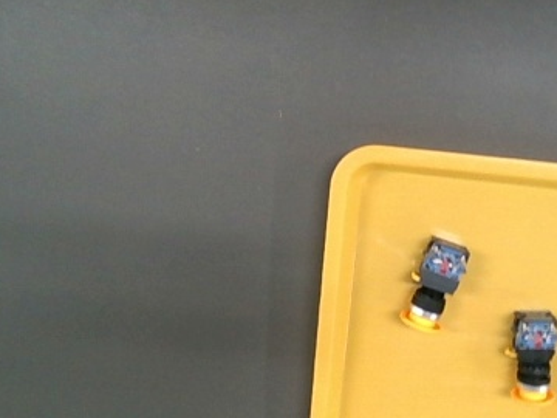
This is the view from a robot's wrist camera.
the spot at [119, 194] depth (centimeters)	57.2
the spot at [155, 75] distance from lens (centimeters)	54.6
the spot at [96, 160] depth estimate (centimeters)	57.1
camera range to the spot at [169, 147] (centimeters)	55.5
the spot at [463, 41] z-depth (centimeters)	49.0
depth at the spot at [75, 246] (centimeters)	59.1
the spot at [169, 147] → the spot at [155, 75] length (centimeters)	6.4
